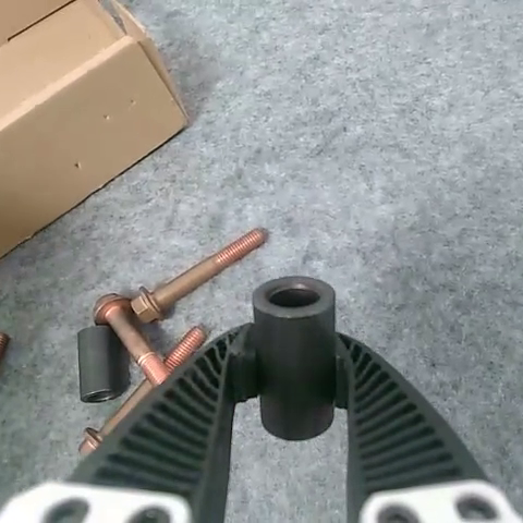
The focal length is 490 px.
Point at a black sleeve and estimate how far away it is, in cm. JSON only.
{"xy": [292, 326], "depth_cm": 11.2}
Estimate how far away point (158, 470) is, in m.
0.082
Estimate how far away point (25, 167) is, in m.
0.257
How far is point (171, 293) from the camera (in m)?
0.251
